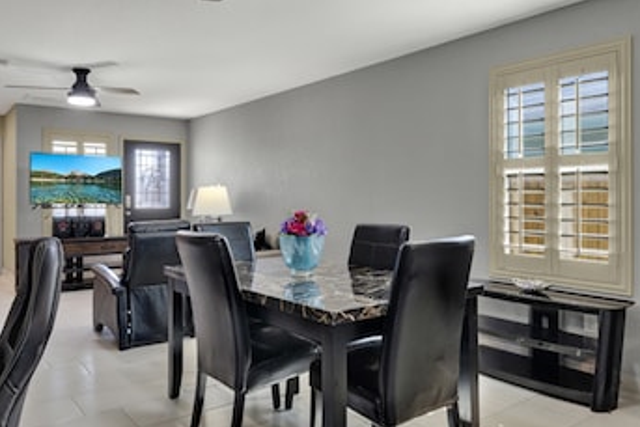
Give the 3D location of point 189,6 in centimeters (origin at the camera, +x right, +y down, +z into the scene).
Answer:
(-90, -142, 349)

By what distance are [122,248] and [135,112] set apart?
2.32 meters

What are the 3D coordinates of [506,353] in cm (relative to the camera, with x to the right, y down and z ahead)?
(133, 99, 382)

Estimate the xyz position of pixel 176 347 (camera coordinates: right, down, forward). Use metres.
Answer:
(-0.88, 0.81, 3.24)

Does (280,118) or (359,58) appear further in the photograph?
(280,118)

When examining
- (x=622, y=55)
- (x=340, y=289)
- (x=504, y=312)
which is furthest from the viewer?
(x=504, y=312)

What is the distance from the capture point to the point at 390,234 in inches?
135

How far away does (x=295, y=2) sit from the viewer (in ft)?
11.4

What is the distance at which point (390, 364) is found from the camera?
204cm

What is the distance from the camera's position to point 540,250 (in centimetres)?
378

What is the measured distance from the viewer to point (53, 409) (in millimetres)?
3065

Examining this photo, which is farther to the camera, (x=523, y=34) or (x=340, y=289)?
(x=523, y=34)

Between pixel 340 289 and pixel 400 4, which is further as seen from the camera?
pixel 400 4

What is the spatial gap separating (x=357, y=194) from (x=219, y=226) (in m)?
1.64

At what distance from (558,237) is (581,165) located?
1.71ft

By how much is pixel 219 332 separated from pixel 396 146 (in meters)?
2.94

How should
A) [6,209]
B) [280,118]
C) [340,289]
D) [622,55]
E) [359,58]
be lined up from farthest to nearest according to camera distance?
[6,209] → [280,118] → [359,58] → [622,55] → [340,289]

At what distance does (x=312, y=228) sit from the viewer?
115 inches

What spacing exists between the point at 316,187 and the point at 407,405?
4.00 meters

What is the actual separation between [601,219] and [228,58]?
341 cm

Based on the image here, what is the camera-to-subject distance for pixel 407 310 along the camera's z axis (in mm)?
2041

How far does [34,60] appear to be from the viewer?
4.82 m

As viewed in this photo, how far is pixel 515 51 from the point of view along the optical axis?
12.6 feet
